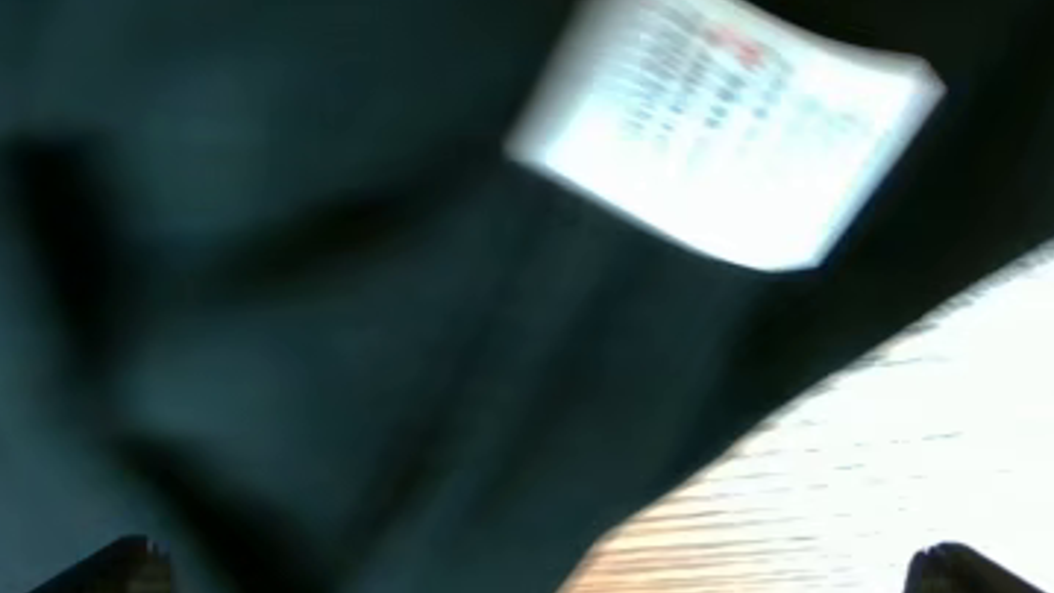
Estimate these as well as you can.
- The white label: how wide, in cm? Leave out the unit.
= 5.4
